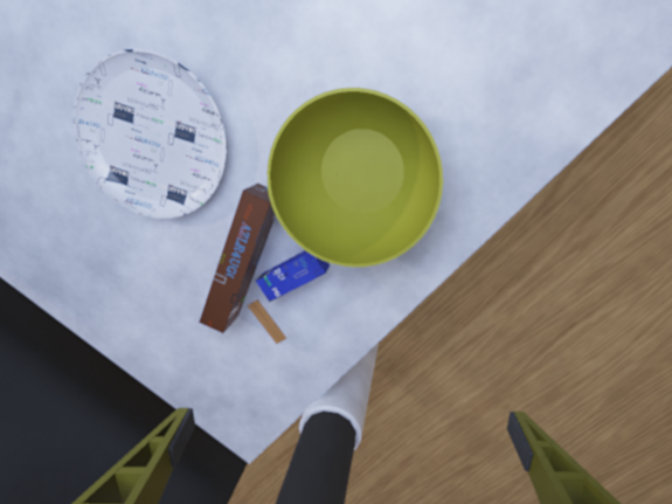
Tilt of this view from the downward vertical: 21 degrees
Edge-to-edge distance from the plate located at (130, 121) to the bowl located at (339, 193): 79 mm
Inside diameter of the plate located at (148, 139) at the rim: 184 mm
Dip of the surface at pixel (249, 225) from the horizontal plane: 0 degrees
